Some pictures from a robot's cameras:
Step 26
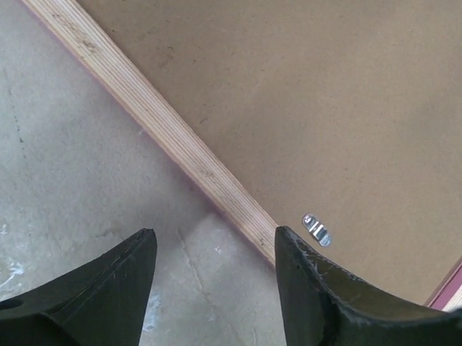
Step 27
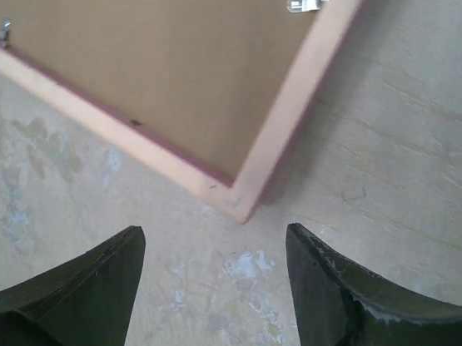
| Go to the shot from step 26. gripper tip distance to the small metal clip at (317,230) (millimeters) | 74 |
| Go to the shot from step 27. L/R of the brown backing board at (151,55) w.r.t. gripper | left |
